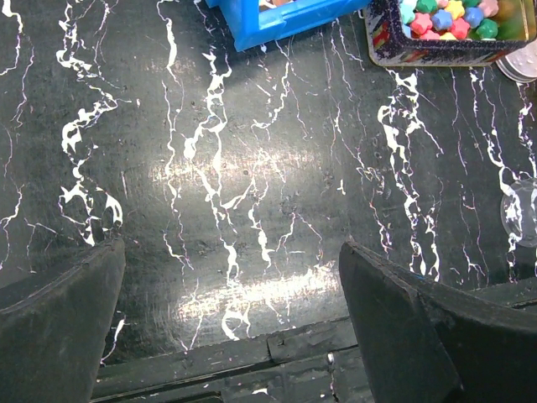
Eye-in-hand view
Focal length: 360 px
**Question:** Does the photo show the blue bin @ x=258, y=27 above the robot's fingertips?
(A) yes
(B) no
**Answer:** A

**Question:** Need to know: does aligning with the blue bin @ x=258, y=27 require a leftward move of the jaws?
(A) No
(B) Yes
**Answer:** A

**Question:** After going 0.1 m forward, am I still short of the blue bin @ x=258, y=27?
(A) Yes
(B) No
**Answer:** A

